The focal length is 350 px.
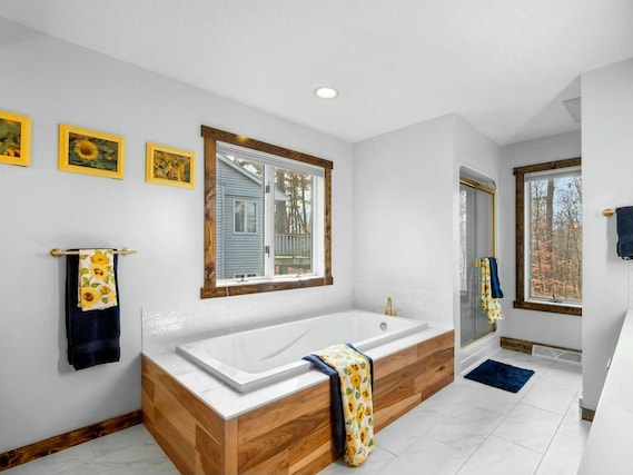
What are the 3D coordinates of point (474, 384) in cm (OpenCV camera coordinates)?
(139, 129, 300)

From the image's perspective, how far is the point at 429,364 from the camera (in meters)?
2.76

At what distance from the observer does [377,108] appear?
3.01m

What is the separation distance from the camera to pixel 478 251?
3697 millimetres

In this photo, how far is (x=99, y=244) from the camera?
226 cm

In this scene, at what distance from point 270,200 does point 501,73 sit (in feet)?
6.87

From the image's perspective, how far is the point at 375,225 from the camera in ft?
12.2

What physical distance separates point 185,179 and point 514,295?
3.70 meters

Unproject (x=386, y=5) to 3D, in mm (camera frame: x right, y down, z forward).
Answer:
(358, -1181, 1754)

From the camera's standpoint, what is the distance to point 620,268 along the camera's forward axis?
2198mm

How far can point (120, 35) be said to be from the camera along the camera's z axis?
6.78ft

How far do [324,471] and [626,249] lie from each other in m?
2.22

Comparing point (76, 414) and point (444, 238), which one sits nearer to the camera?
point (76, 414)

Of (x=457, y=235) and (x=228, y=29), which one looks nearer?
(x=228, y=29)

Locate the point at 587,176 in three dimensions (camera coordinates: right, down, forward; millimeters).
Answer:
(1860, -420, 2318)

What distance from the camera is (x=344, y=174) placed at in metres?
3.86

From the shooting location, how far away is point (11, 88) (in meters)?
1.99

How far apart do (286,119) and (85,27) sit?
1636 millimetres

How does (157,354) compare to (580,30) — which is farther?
(157,354)

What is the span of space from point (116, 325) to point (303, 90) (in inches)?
82.6

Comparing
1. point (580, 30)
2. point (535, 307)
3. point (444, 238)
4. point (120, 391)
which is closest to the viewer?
point (580, 30)

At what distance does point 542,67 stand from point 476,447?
2504 mm

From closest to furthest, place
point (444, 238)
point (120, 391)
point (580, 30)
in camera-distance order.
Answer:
point (580, 30)
point (120, 391)
point (444, 238)
